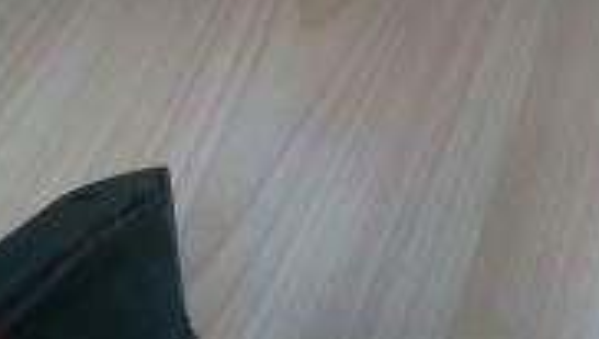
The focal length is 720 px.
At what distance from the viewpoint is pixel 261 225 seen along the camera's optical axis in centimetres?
13.0

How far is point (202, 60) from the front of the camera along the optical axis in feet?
0.510

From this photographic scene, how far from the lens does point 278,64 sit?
0.492ft

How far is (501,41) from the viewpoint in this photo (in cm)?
14.0

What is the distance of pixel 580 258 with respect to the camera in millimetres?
112

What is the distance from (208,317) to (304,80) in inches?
2.00

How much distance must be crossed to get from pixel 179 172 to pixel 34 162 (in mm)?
30

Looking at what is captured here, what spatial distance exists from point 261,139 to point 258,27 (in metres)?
0.029

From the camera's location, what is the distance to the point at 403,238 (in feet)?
0.401

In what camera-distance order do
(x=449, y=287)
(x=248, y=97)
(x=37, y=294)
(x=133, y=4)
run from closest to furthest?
(x=37, y=294)
(x=449, y=287)
(x=248, y=97)
(x=133, y=4)

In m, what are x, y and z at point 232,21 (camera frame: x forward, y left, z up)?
(0.160, 0.013, 0.032)

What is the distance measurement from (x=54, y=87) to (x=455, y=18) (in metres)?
0.084

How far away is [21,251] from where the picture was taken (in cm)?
7.8

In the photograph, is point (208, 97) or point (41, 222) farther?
point (208, 97)

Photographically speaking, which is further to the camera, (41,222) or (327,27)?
(327,27)

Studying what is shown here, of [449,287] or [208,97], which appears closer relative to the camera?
[449,287]

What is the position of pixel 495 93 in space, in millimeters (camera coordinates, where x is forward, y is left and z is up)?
(134, -38, 15)

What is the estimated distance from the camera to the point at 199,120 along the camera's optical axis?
147 millimetres

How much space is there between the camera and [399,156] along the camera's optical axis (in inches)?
5.16

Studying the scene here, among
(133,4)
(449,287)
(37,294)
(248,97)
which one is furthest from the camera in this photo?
(133,4)

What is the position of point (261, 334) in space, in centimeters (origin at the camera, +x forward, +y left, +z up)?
(11.9, 0.6, -2.7)

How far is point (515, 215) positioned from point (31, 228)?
0.074 m

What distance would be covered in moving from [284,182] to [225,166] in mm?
12
